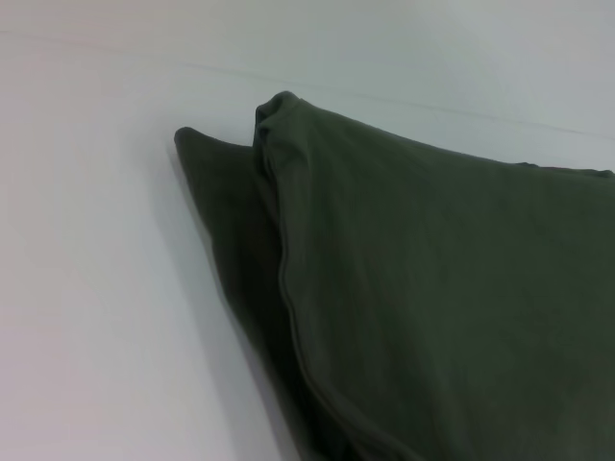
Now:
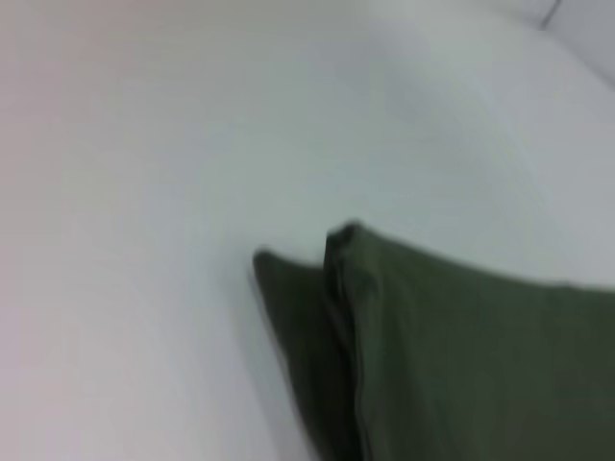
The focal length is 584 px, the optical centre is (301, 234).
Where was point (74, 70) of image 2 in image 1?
out of view
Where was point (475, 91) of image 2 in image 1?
[477, 14]
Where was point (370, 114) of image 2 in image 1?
[349, 47]
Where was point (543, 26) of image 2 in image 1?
out of view
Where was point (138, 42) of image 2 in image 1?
out of view
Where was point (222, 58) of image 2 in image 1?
out of view
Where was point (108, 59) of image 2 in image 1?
out of view
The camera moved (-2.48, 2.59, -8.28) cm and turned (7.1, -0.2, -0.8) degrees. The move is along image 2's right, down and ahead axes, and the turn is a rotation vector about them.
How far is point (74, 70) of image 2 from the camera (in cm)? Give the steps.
Same point in image 1: out of view, so can't triangulate
Depth ≈ 40.0 cm
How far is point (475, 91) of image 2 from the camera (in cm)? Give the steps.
Same point in image 1: (477, 14)
Lens distortion: small
Without the rotation = (477, 14) rotated by (-7.1, 0.2, 0.8) degrees = (475, 96)
Parallax in y = 96 - 91 = 5 px, too small to triangulate
Depth ≈ 73.4 cm
